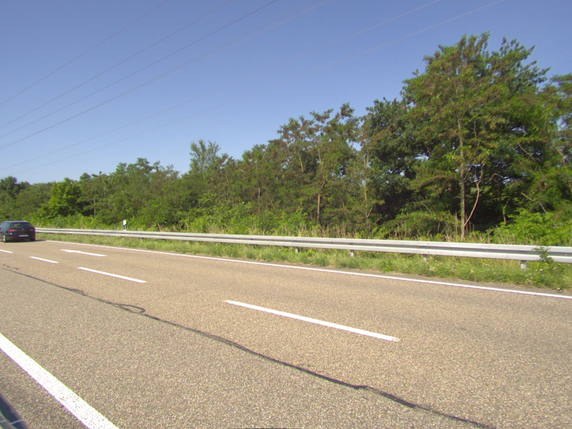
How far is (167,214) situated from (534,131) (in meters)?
24.4

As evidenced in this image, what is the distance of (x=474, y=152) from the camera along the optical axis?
1588 centimetres

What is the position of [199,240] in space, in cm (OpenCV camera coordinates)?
(-355, 101, 1450)

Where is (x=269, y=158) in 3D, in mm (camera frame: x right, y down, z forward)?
(-1312, -4161, 27341)

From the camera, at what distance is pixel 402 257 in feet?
33.4

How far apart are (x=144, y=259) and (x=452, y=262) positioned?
32.9 feet

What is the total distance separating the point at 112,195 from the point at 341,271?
38.5 metres

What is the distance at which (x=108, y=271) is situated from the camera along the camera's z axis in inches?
381

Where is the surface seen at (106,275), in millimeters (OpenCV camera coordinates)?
(-4663, 1535, 9054)

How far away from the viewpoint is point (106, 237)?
20.3 m

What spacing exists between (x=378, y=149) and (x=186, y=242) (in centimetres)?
1323

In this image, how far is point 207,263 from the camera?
11.5 meters

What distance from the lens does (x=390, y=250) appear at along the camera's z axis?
935cm

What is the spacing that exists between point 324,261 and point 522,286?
467cm

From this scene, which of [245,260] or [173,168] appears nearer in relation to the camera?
[245,260]

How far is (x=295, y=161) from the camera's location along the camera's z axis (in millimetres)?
23976

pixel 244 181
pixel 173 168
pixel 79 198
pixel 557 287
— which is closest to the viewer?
pixel 557 287

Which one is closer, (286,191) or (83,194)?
(286,191)

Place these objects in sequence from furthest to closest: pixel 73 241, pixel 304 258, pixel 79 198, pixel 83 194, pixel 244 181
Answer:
pixel 79 198
pixel 83 194
pixel 244 181
pixel 73 241
pixel 304 258

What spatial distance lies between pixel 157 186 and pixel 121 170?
22.6 feet

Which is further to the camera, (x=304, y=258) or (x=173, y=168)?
(x=173, y=168)

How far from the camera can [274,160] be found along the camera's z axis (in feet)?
78.3

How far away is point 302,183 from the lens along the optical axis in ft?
80.2
